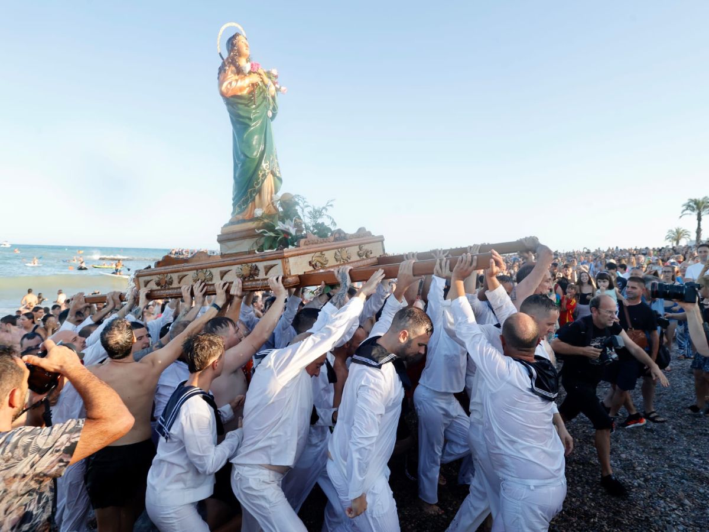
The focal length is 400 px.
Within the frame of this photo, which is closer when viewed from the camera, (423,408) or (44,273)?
(423,408)

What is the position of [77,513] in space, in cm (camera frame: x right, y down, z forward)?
(-274, 245, 391)

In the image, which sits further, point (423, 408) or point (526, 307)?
point (423, 408)

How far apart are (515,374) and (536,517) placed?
1022 millimetres

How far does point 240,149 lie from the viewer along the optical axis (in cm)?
876

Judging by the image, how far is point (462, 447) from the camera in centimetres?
450

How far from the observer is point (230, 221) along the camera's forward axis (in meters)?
8.07

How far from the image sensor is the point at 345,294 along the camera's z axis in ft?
12.5

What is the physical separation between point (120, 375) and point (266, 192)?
5.68 metres

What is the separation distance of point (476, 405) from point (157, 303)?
32.8ft

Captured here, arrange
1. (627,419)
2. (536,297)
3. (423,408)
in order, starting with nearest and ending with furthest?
(536,297) < (423,408) < (627,419)

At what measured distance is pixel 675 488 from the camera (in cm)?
433

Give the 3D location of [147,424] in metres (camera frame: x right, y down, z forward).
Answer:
(-1.87, 1.43, 3.57)

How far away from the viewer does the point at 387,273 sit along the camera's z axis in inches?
143

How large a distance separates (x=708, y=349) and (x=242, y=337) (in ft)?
15.2

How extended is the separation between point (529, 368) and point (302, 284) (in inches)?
86.1

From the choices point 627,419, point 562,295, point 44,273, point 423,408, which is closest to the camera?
point 423,408

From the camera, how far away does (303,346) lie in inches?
120

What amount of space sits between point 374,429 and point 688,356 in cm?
1006

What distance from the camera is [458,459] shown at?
5.23 m

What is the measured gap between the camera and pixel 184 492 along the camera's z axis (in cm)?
293

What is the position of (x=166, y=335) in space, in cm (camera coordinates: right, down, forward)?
(-210, 77, 441)

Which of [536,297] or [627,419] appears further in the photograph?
[627,419]
